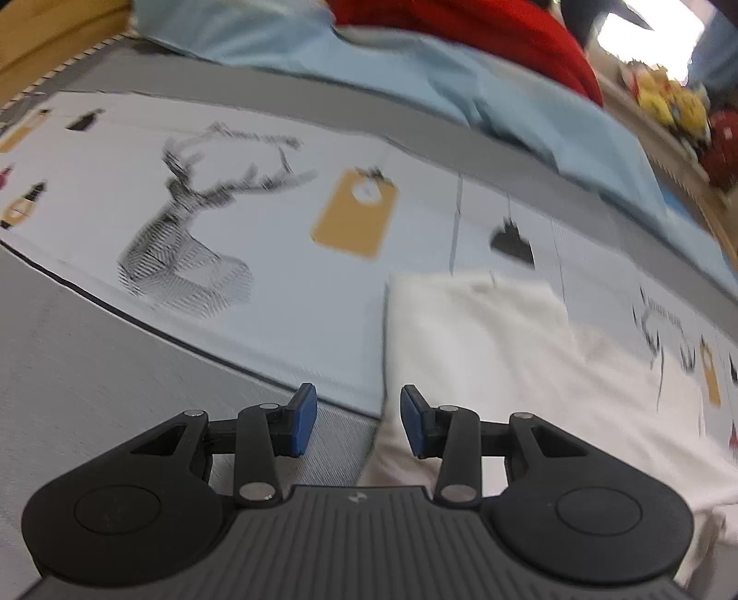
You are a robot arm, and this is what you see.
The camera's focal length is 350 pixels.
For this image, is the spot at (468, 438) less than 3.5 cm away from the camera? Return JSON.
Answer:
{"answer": false}
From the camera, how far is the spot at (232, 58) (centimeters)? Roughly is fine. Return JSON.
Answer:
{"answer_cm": 48}
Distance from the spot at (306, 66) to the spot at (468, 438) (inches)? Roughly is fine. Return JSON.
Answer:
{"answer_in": 24}
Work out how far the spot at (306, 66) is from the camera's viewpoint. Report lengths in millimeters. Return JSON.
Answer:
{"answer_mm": 476}
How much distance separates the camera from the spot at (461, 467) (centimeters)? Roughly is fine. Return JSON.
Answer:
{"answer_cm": 7}
